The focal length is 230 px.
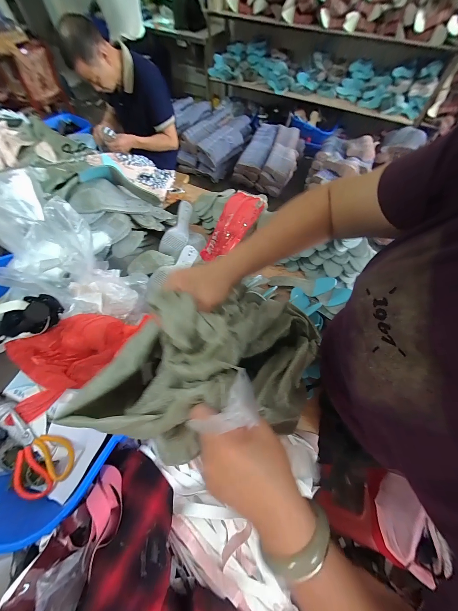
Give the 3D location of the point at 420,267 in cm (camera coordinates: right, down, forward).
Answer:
(17.9, -3.6, 21.1)

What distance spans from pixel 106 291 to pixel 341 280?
73.5 centimetres

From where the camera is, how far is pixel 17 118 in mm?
1296

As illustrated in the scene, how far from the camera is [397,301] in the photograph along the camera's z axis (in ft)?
0.735

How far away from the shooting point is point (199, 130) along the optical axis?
2191 millimetres

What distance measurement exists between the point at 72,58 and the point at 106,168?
83.2 cm

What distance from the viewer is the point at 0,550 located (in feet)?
1.194

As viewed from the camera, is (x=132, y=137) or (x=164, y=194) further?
(x=132, y=137)

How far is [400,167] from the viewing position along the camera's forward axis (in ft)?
0.862

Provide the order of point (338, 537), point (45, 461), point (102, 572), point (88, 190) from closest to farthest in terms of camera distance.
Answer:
point (102, 572), point (45, 461), point (88, 190), point (338, 537)

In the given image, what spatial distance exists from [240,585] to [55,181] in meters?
1.070

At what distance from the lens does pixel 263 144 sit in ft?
6.703

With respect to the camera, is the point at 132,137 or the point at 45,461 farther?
the point at 132,137

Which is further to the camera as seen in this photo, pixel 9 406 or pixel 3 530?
pixel 9 406

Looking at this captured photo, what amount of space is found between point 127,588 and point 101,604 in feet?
0.105

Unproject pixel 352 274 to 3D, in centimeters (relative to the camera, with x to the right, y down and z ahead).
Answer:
(42.4, -10.7, 77.8)

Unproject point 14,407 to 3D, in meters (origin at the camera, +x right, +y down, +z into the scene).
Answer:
(-0.483, 0.230, 0.510)

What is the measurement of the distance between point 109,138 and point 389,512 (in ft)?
5.981

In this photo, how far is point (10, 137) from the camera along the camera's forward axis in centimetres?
122.9

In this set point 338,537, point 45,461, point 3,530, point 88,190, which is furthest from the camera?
point 338,537

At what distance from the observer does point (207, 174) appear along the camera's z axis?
2.283m

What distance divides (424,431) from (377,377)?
53 mm

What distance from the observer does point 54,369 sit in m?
0.516
